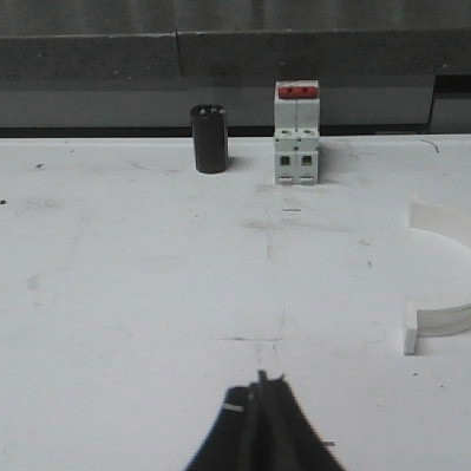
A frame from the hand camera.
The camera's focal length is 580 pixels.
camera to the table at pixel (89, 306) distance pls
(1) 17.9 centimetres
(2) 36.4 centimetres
(2)
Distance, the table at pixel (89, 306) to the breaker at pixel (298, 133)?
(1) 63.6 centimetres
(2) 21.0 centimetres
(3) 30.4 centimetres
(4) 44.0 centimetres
(2)
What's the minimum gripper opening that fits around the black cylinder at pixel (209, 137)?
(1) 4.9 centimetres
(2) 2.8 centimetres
(2)
